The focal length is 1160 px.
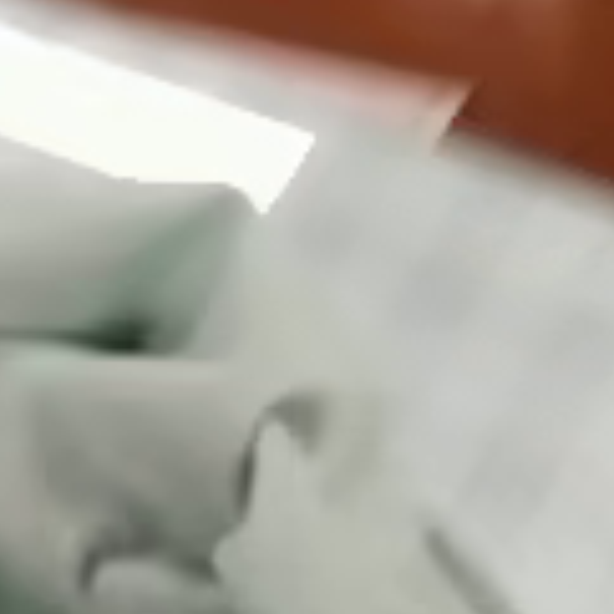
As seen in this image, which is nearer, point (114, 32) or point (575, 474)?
point (575, 474)

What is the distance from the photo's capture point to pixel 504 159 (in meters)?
0.679

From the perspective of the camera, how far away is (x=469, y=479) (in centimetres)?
56.6

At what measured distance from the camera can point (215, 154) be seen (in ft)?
2.312

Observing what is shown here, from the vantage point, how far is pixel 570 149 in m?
0.686

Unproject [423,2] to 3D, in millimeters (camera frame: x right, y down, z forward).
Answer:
(72, -187, 744)

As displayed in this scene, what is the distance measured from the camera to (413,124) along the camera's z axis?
70.2cm

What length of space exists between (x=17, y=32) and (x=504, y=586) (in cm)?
49.3

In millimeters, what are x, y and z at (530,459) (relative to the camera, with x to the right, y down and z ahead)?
(110, 75, 568)

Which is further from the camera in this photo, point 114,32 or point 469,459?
point 114,32

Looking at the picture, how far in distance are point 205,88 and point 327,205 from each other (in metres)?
0.129

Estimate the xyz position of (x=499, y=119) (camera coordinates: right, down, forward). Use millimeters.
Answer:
(114, -110, 706)

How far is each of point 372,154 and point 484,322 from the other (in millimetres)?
132

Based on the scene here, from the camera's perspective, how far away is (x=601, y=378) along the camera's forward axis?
0.588 meters

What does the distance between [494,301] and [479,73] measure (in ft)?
0.561

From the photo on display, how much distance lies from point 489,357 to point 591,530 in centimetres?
10.6

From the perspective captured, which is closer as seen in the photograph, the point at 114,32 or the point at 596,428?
the point at 596,428

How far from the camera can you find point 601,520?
21.54 inches

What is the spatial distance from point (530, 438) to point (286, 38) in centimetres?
32.9

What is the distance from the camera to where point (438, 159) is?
0.680 m

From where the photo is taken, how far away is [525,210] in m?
0.653
